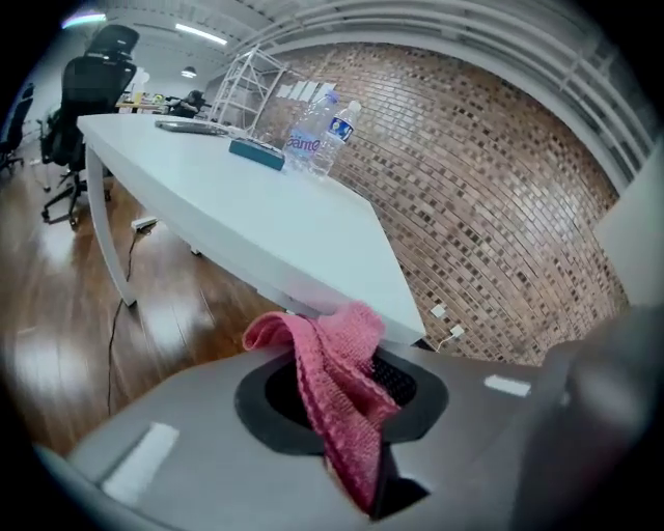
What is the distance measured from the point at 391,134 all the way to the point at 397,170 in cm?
34.3

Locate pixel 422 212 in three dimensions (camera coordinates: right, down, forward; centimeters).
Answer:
(68.1, -38.2, 109.0)

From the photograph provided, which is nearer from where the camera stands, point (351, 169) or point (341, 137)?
point (341, 137)

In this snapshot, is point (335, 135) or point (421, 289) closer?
point (335, 135)

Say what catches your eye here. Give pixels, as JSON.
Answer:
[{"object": "pink cloth", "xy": [334, 366]}]

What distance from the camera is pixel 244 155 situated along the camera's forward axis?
0.655 feet

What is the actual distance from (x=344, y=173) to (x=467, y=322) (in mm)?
1694

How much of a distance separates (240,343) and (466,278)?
4.952 ft

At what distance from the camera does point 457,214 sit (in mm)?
955

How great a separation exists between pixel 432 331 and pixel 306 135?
5.151 feet

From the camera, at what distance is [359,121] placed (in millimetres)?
1180

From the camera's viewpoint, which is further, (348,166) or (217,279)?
(348,166)

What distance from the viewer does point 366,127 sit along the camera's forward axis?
1160 millimetres

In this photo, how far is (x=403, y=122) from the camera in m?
0.993

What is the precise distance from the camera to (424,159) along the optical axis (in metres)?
0.990

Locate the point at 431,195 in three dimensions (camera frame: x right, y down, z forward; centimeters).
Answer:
(73.2, -50.2, 103.0)

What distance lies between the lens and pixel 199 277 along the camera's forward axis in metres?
0.717

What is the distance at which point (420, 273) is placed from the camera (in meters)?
1.180
